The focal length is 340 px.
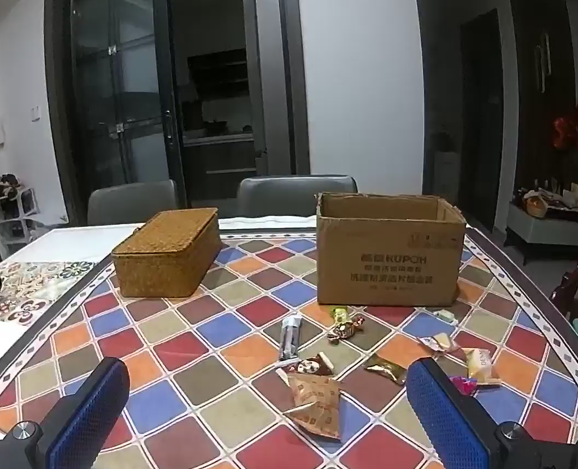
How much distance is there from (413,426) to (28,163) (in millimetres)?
2486

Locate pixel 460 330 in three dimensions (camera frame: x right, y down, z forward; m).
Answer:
(0.265, 0.140, 0.452)

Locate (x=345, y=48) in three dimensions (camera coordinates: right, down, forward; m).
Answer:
(0.283, -0.907, 1.437)

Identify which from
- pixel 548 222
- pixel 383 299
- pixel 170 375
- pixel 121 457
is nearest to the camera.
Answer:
pixel 121 457

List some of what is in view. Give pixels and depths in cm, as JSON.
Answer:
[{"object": "grey stick pack", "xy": [290, 338], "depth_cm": 43.7}, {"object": "lidded wicker basket", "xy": [166, 252], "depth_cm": 55.0}, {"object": "gold wrapped candy", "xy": [386, 367], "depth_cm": 38.1}, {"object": "open cardboard box", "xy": [389, 256], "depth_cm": 49.0}, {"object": "tan printed snack packet", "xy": [316, 403], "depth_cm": 30.4}, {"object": "twisted gold-and-red sweet", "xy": [345, 328], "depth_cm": 45.5}]

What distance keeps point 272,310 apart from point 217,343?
112mm

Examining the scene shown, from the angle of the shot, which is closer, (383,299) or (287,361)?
(287,361)

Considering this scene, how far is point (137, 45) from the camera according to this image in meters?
1.576

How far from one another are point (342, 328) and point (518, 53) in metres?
2.770

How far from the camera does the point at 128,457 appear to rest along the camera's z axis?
264 millimetres

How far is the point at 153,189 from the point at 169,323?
28.76 inches

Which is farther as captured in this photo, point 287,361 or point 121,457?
point 287,361

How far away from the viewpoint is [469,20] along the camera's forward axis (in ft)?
8.468

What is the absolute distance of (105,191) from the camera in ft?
3.614

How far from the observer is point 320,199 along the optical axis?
0.582 metres

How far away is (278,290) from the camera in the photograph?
1.937 ft

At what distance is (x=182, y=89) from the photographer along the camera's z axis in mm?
3603

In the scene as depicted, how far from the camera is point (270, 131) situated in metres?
1.806
